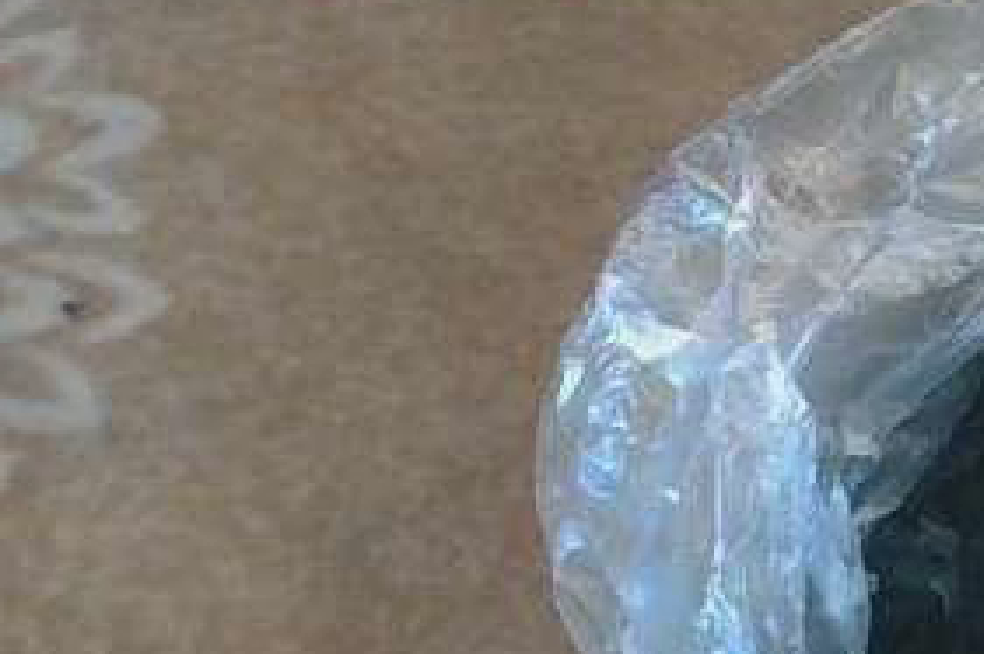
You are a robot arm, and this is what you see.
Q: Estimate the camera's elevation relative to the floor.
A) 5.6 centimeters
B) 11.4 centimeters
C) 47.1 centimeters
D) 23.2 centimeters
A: C
